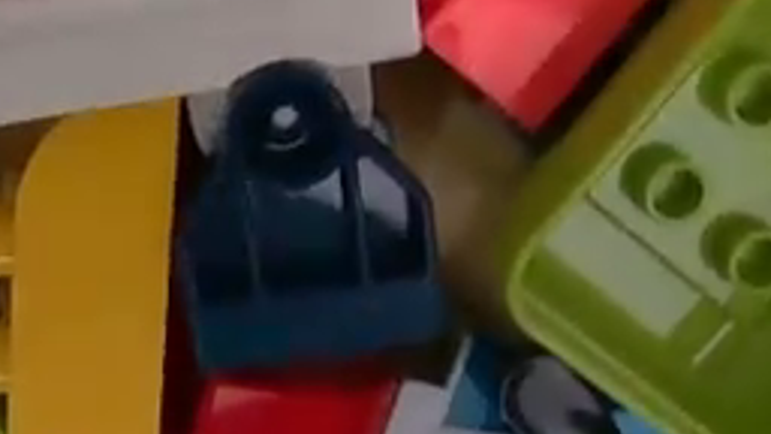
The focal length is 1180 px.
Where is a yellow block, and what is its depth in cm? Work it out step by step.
Pixel: (82, 233)
Endpoints: (6, 320), (165, 329)
Apparent span = √((165 − 6)² + (329 − 320)²) = 159 px
Real span ≈ 2.0 cm
Distance = focal length × real span / apparent span = 1180 × 2.0 / 159 = 14.8 cm
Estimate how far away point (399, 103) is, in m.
0.177
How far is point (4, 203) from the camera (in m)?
0.153
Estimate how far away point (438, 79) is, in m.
0.176
